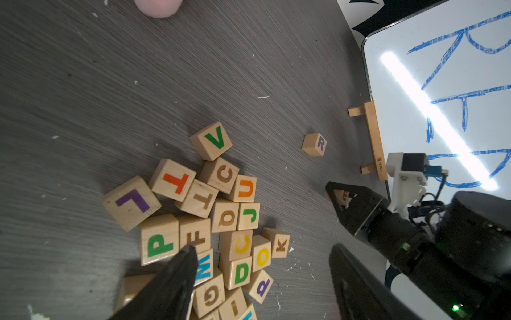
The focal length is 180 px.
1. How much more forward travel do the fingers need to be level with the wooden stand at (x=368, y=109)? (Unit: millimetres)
In the gripper's forward direction, the gap from the tips to the wooden stand at (x=368, y=109) measures 355 millimetres.
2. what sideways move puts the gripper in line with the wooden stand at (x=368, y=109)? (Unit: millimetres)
To line the gripper up with the wooden stand at (x=368, y=109), it needs to move 257 millimetres to the right.
